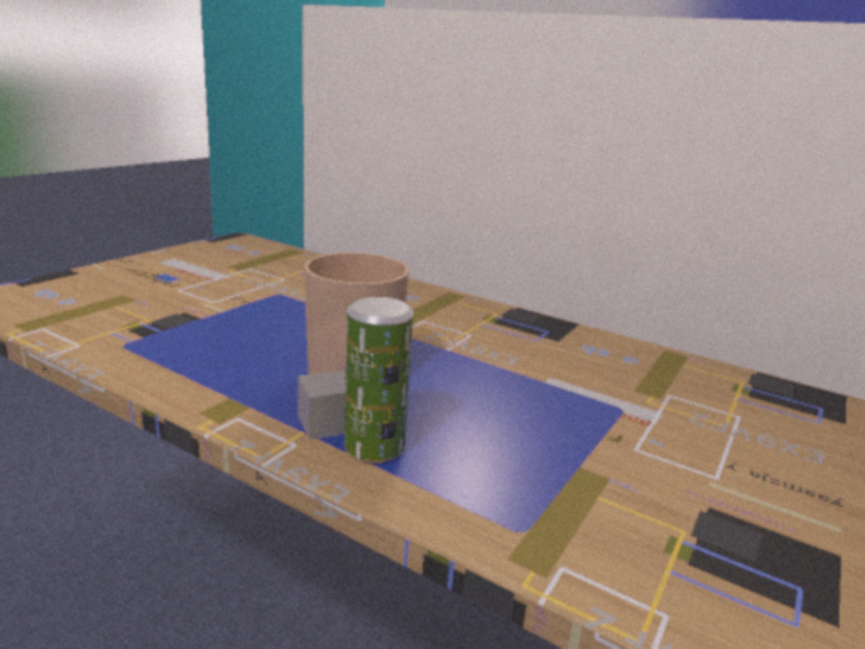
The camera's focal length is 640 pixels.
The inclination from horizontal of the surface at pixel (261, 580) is 0 deg.
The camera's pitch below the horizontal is 22 deg.
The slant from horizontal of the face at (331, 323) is 88 deg.
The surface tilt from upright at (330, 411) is 0 deg.
